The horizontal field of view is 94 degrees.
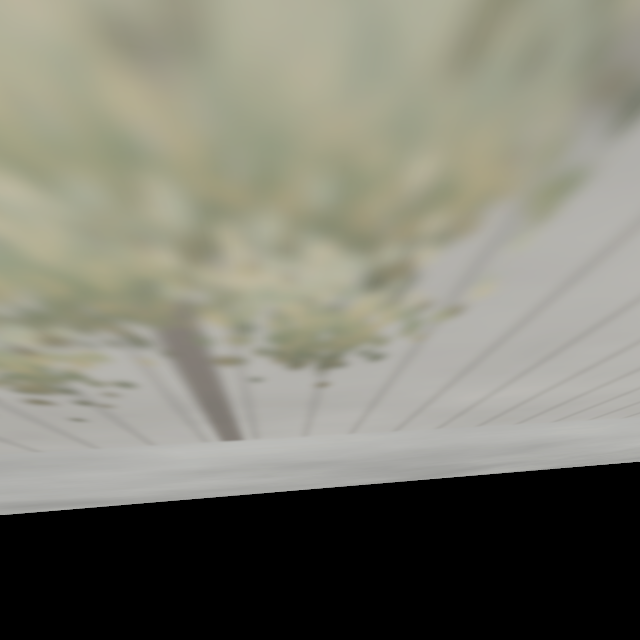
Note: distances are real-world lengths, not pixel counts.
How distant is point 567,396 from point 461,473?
1596mm

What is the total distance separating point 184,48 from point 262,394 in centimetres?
51.5

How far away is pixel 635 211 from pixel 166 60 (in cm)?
41.0

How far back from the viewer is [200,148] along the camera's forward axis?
0.678 ft

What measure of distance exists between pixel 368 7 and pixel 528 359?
0.587 metres

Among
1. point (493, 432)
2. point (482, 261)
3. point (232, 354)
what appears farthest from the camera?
point (493, 432)

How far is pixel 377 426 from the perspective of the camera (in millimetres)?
852

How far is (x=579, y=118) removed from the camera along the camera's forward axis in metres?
0.211

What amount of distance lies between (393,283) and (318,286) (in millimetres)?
87

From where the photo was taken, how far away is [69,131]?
0.629 feet

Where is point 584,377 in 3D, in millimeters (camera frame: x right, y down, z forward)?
(588, 128, 659)

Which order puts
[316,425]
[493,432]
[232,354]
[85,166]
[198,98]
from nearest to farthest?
[198,98] → [85,166] → [232,354] → [316,425] → [493,432]

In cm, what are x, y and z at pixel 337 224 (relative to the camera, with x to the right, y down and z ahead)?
(1.6, -8.6, 26.9)

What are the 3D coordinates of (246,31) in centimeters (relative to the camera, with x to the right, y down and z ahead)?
(-4.0, -15.6, 16.1)

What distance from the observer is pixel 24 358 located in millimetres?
406

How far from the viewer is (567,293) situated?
388 mm

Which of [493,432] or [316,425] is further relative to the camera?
[493,432]

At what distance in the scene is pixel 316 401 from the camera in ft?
2.102

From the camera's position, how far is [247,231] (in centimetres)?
26.7

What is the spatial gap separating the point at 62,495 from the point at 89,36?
1.906m

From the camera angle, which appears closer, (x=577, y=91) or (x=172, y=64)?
(x=172, y=64)

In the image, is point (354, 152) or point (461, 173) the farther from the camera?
point (461, 173)

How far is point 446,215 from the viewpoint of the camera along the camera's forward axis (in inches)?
10.65
